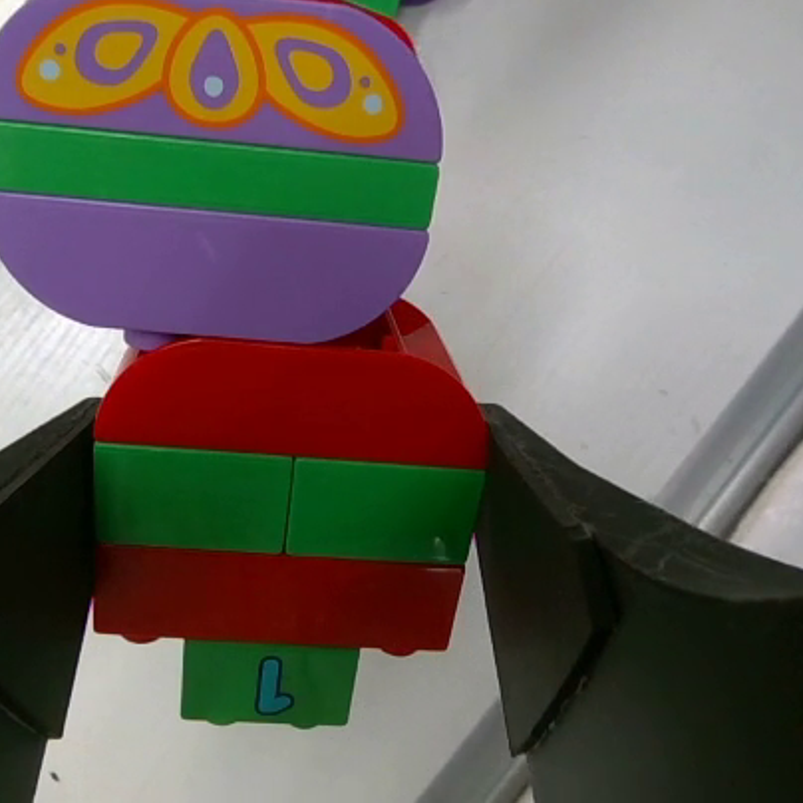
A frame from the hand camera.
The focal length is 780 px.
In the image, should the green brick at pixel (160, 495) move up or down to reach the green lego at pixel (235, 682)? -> down
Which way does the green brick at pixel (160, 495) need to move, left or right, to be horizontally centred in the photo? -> right
